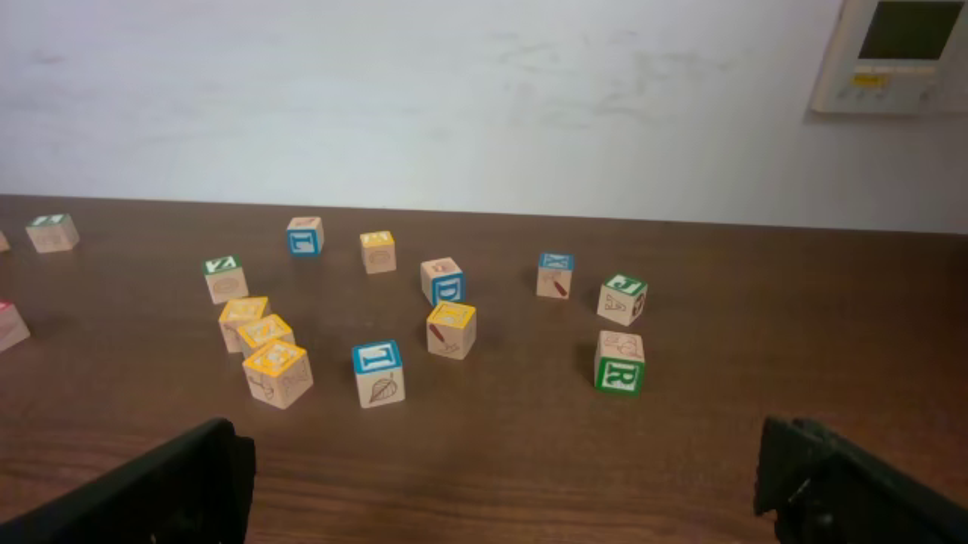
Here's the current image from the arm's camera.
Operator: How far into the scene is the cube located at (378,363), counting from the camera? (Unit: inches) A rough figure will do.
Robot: Approximately 13 inches.
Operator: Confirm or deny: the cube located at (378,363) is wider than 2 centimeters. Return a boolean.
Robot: true
